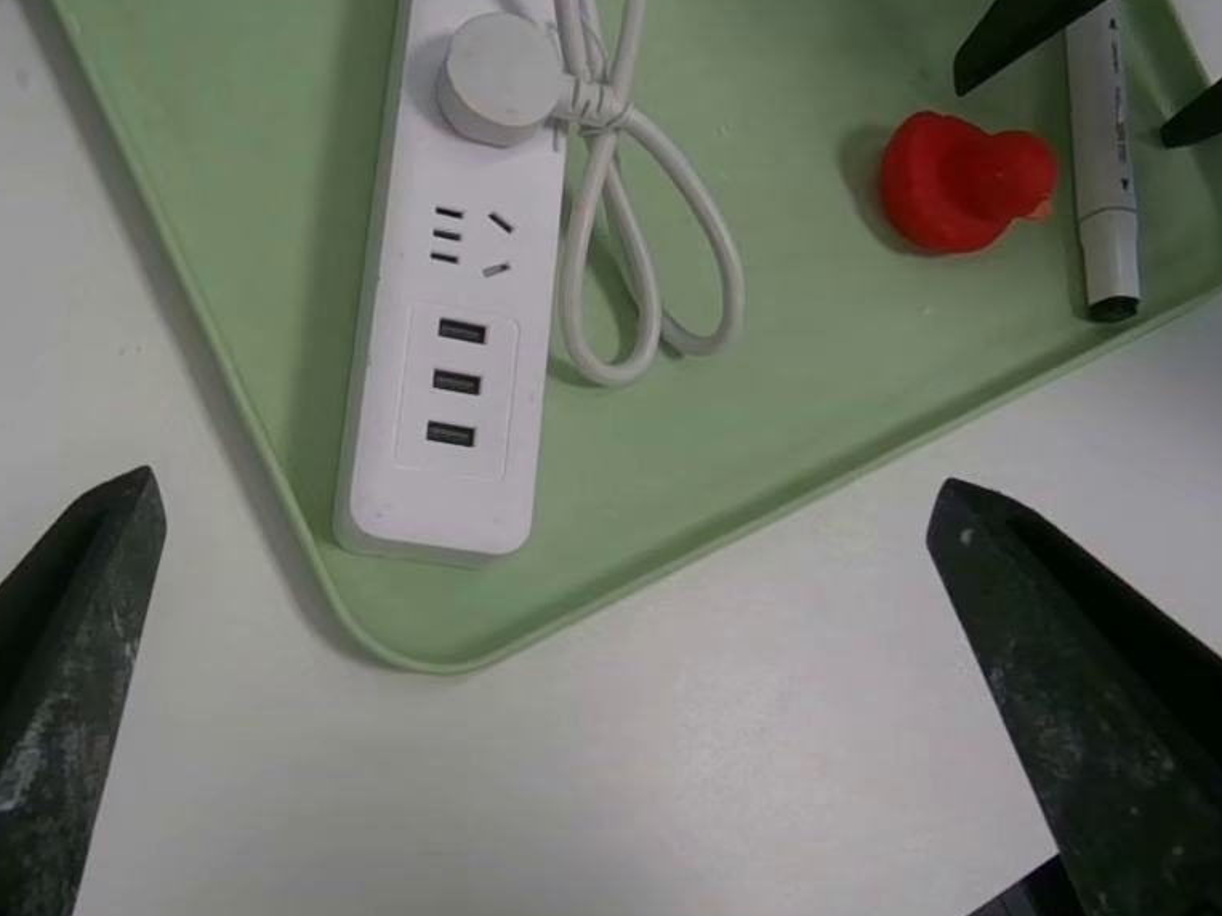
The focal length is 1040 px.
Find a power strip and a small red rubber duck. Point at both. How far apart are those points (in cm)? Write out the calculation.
Power strip: at (463, 228), depth ≈ 27.3 cm
Small red rubber duck: at (969, 180), depth ≈ 32.3 cm
Offset in the image plane ≈ 16.3 cm
Depth offset = 32.3 − 27.3 = 5.0 cm
Total distance = √(offset in the image plane² + depth offset²) = √(16.3² + 5.0²) = 17.0 cm
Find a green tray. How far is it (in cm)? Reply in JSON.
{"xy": [229, 44], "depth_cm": 29.6}
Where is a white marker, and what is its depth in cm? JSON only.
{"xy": [1104, 180], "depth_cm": 35.7}
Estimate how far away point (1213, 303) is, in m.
0.382
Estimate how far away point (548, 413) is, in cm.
30.6
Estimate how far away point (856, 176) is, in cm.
34.6
